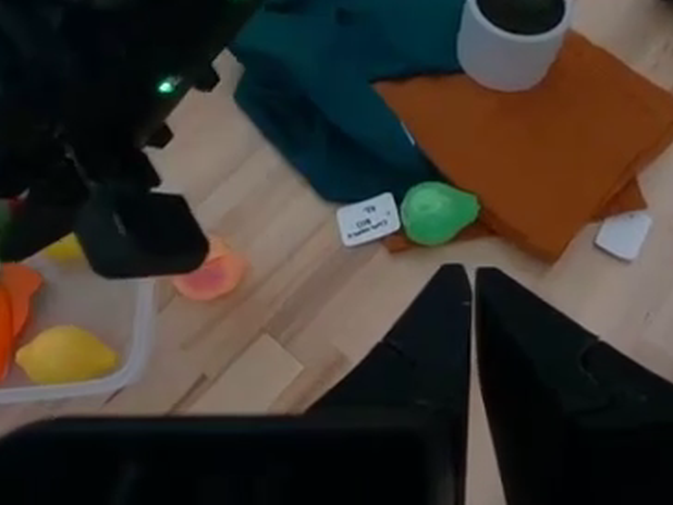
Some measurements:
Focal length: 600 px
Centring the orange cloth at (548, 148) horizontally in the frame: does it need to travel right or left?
left

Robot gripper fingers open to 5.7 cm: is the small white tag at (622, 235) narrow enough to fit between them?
yes

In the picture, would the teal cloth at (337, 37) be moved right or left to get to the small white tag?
right

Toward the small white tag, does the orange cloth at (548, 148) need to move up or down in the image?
down

